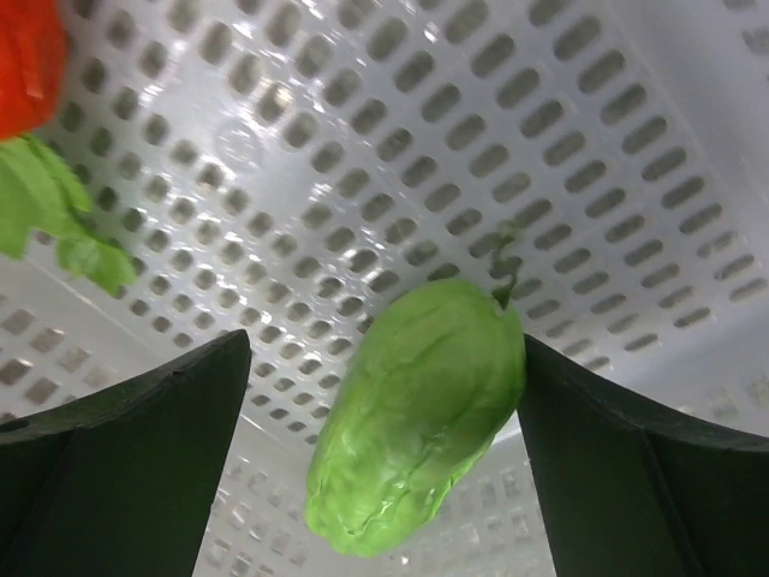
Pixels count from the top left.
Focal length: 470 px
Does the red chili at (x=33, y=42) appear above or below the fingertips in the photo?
Above

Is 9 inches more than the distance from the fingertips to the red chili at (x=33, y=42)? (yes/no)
Yes

